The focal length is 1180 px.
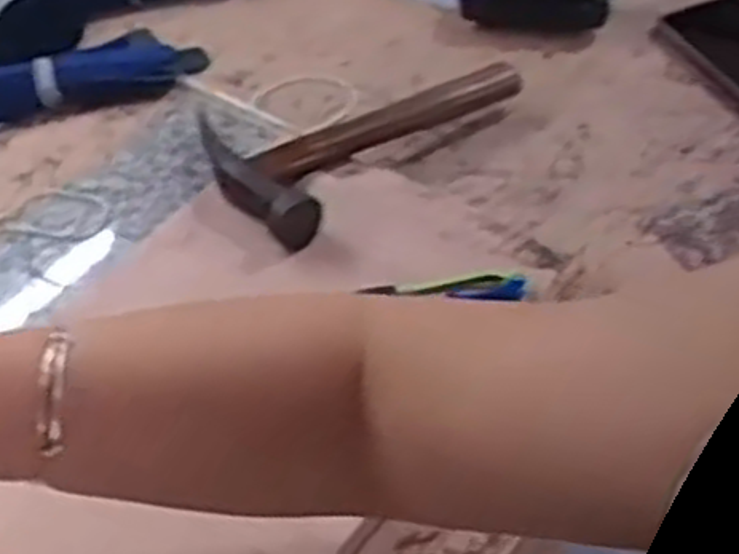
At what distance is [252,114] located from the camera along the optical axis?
79.2 cm

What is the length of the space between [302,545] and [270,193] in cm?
23.4

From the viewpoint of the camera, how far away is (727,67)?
2.716ft

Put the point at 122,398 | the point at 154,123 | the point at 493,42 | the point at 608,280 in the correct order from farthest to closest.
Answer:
the point at 493,42
the point at 154,123
the point at 608,280
the point at 122,398

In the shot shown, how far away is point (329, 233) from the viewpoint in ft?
2.275

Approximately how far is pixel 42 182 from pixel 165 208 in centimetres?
10.3

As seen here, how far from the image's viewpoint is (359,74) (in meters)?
0.843

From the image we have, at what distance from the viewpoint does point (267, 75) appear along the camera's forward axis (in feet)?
2.759

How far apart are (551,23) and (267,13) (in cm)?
21.5

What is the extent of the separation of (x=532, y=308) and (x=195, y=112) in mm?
267

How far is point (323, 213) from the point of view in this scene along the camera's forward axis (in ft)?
2.300

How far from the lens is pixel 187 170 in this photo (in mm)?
742

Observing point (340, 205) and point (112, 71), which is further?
point (112, 71)

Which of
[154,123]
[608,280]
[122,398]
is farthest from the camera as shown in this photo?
[154,123]

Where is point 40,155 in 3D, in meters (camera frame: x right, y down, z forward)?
(-0.219, -0.081, 0.778)

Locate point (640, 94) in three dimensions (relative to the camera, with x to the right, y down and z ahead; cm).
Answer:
(18.8, -12.6, 81.9)

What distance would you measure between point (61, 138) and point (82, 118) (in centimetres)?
1.9

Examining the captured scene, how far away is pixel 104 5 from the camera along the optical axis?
0.885 meters

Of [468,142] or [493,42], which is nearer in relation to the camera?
[468,142]

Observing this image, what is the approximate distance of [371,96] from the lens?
835 mm

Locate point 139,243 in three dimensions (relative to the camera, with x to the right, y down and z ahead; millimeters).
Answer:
(-137, -20, 700)

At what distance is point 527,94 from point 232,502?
421 millimetres

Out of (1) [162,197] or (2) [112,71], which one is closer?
(1) [162,197]
